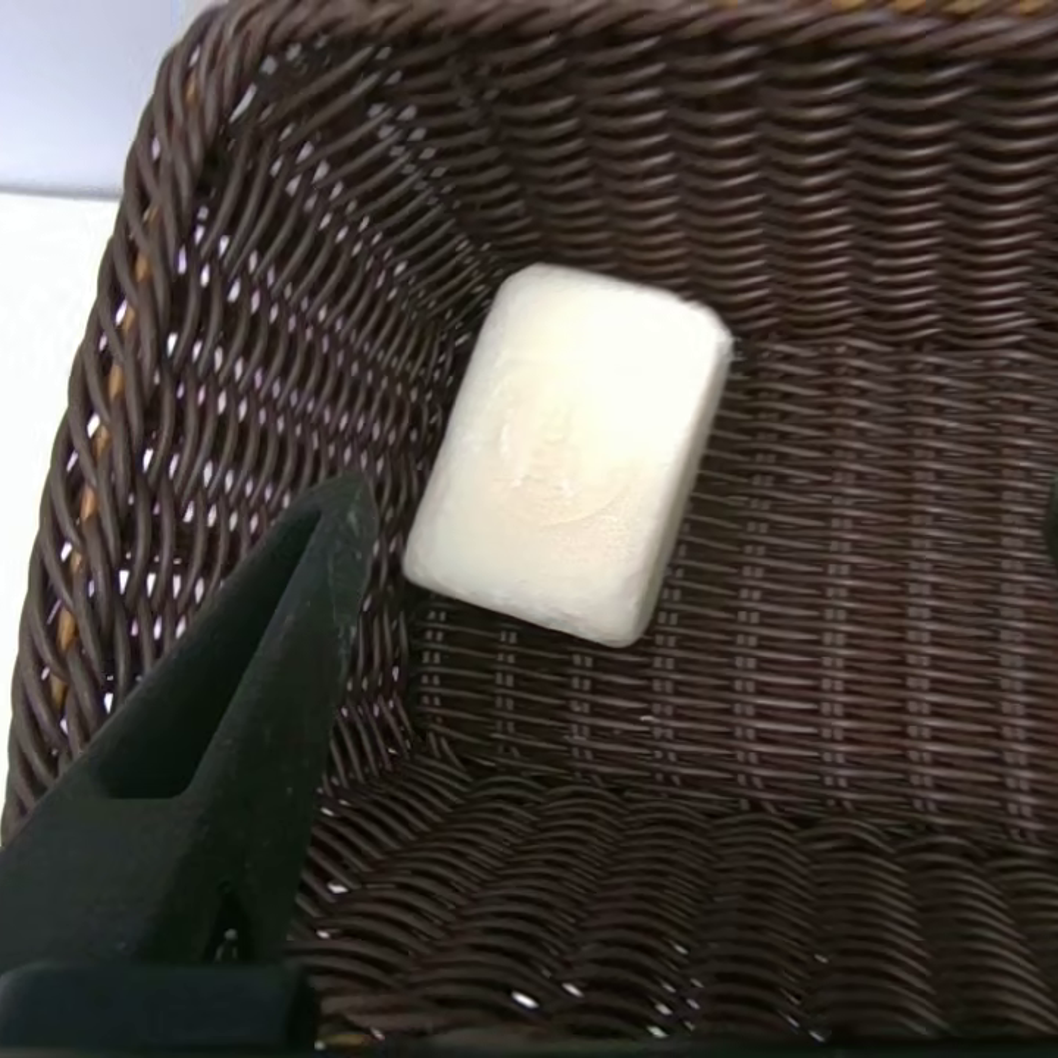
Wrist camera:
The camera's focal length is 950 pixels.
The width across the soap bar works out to 6.5 centimetres.
